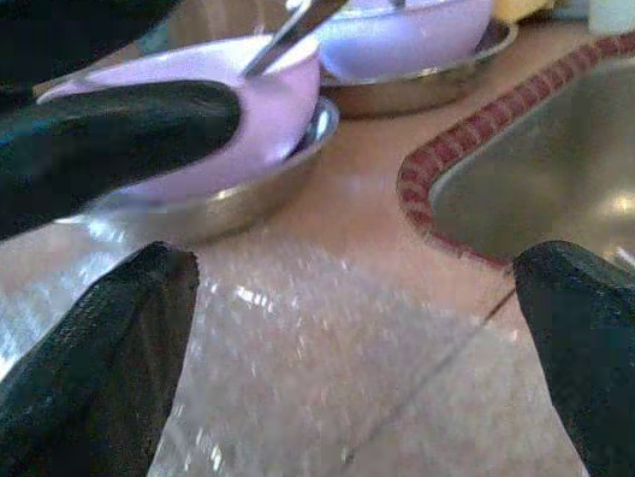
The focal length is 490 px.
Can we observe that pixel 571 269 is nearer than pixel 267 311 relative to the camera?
Yes

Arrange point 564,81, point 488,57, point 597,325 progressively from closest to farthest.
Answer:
1. point 597,325
2. point 488,57
3. point 564,81

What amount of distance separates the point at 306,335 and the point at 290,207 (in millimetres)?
90

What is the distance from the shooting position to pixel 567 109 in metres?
0.35

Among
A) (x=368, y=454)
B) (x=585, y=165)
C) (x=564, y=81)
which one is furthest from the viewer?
(x=585, y=165)

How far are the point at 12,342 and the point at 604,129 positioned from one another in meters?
0.42

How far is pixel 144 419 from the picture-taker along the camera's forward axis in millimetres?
73

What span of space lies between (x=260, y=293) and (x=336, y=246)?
3.9cm

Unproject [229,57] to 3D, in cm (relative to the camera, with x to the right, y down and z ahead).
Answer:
(-5.6, -11.5, 30.2)

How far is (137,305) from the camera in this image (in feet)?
0.24

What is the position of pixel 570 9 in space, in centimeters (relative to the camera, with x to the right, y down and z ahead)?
(23.4, -21.2, 43.6)

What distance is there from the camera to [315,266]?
196 millimetres

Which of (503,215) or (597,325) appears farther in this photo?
(503,215)

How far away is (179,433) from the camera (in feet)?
0.46

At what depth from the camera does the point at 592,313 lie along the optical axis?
7.3 centimetres

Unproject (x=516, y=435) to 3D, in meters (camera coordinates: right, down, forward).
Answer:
(0.050, 0.049, 0.120)

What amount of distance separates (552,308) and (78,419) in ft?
0.25

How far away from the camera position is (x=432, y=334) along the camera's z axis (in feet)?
0.51

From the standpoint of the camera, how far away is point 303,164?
8.56 inches

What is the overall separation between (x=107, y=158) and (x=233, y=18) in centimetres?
36.6

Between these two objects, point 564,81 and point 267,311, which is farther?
point 564,81

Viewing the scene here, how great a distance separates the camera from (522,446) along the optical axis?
0.12m

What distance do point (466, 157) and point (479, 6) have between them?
0.10 metres
